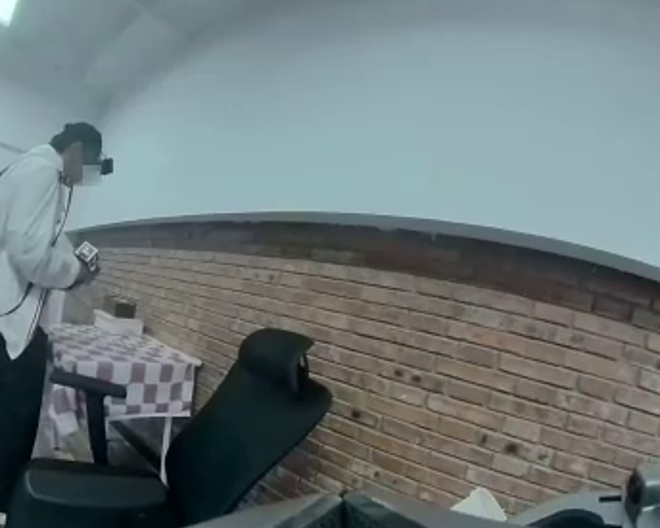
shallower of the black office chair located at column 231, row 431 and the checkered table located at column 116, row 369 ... The black office chair.
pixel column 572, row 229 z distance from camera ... 25.1 inches.
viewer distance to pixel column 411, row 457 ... 29.2 inches.
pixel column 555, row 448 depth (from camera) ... 22.6 inches.
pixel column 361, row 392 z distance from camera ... 34.8 inches.
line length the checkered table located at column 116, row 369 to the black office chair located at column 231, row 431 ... 21.5 inches.
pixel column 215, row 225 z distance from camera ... 57.6 inches.
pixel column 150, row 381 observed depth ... 39.5 inches.
